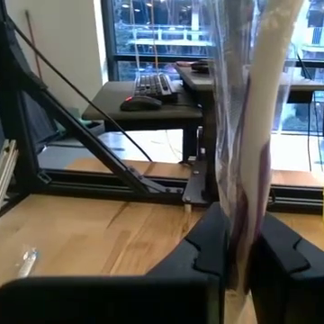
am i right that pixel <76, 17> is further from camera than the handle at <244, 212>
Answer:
yes
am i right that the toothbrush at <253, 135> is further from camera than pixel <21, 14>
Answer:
no
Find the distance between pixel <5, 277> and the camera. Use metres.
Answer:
Estimated at 0.399m.
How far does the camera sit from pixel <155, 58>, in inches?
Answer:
It's about 135.4in away.
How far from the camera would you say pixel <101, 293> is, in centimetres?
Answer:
Roughly 3.6cm.
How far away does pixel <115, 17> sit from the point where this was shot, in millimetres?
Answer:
3423mm.
